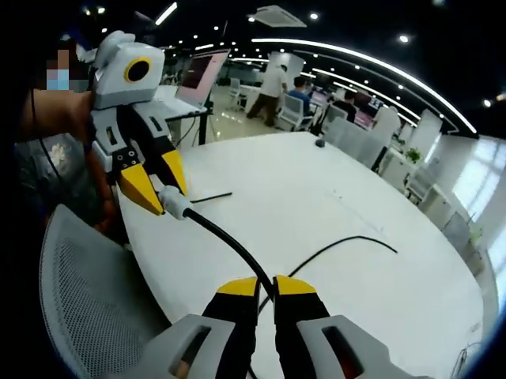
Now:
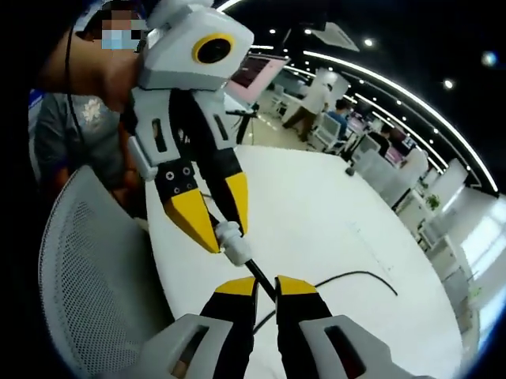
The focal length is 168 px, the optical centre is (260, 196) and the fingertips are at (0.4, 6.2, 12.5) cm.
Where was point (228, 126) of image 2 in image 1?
[162, 122]
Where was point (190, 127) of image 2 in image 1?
[134, 129]
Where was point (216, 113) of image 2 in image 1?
[151, 115]
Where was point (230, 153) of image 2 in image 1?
[165, 139]
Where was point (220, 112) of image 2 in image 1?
[155, 114]
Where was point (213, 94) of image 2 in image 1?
[148, 103]
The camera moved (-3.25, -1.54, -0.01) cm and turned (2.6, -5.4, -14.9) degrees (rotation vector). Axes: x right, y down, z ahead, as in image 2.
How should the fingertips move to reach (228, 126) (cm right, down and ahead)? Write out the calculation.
Match in image 1: (162, 122)
Lens distortion: too large to triangulate
Estimated depth ~ 14.1 cm
Right of the camera ~ -2.9 cm
Down from the camera ~ -6.3 cm
Offset = (right, down, depth) - fingertips = (-2.9, -6.3, 14.1) - (0.4, 6.2, 12.5) = (-3.3, -12.5, 1.6) cm
If I closed now, would that point be between the fingertips? no
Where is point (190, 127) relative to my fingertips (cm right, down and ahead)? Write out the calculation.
Match in image 1: (134, 129)
Lens distortion: too large to triangulate
Estimated depth ~ 13.1 cm
Right of the camera ~ -6.2 cm
Down from the camera ~ -6.1 cm
Offset = (right, down, depth) - fingertips = (-6.2, -6.1, 13.1) - (0.4, 6.2, 12.5) = (-6.6, -12.3, 0.6) cm
If I closed now, would that point be between the fingertips? no
